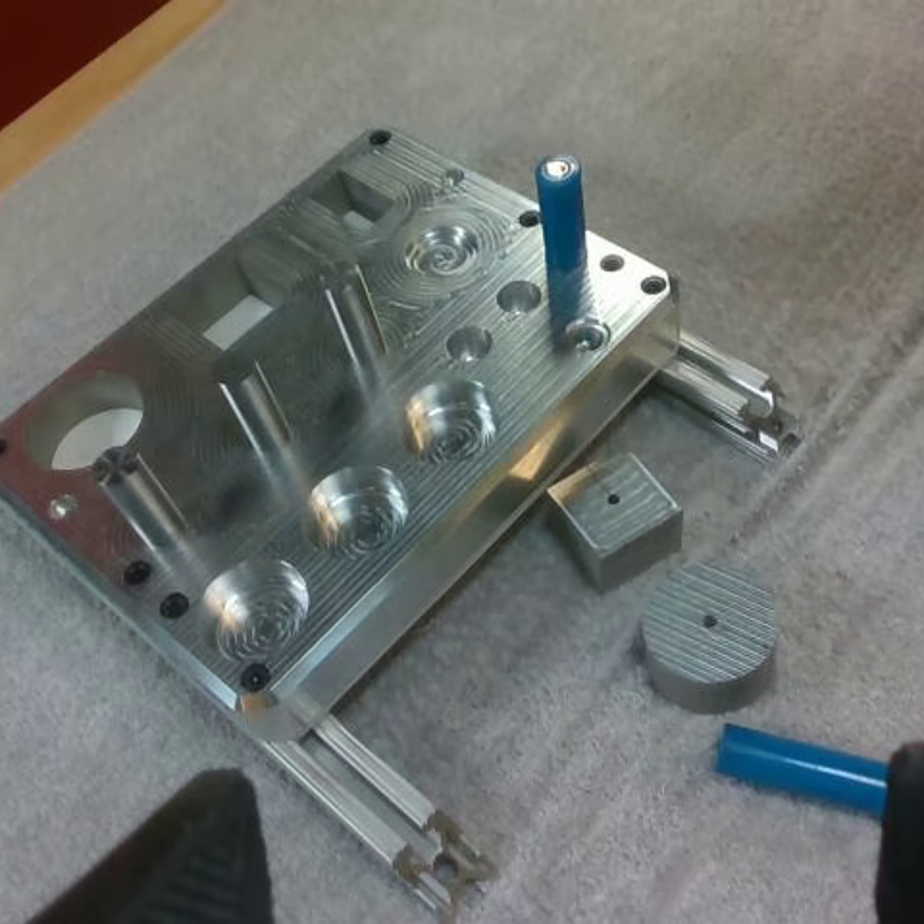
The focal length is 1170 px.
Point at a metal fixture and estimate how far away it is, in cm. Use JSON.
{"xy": [618, 520], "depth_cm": 45.7}
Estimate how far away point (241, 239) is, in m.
0.530
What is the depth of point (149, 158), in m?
0.661
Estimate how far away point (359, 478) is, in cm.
44.9
